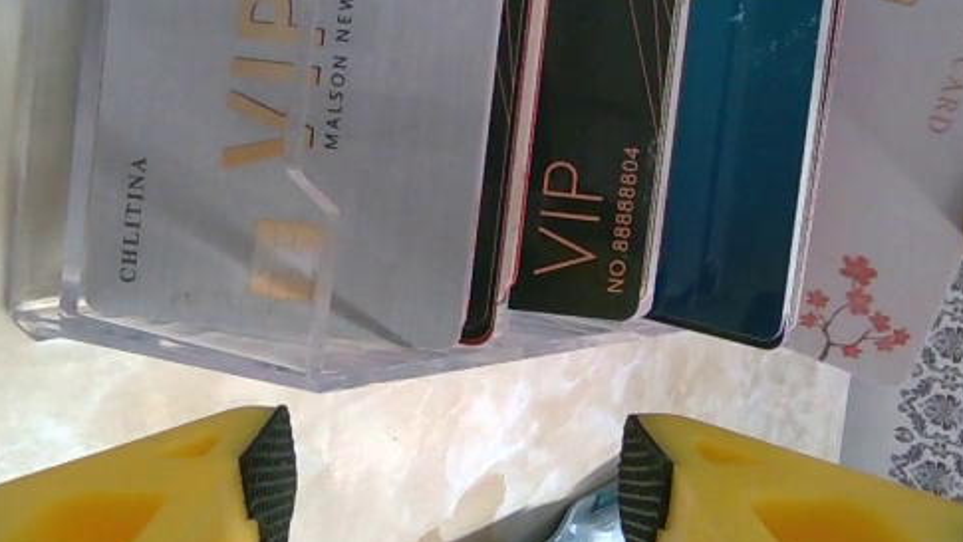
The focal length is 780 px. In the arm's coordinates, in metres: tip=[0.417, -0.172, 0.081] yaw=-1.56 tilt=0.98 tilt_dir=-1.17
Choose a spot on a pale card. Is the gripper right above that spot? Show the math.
Pale card: at (942, 137)
Spot straight below the gripper: (156, 338)
Gap right in the picture: about 0.091 m
Gap up in the picture: about 0.033 m
Picture right, in the arm's axes = (cos(yaw), sin(yaw)) = (cos(-1.56), sin(-1.56)) = (0.011, -1.000)
Picture up, in the arm's axes = (-sin(yaw), cos(yaw)) = (1.000, 0.011)
Move = gap right * picture right + gap up * picture up = 0.091 * (0.011, -1.000) + 0.033 * (1.000, 0.011) = (0.034, -0.091) m
Goal = tip + move = (0.417, -0.172) + (0.034, -0.091) = (0.451, -0.263) m
Length of the move = sqrt(0.034^2 + (-0.091)^2) = 0.097 m
Lined up (within 0.02 m)? 0.097 >= 0.02, so no
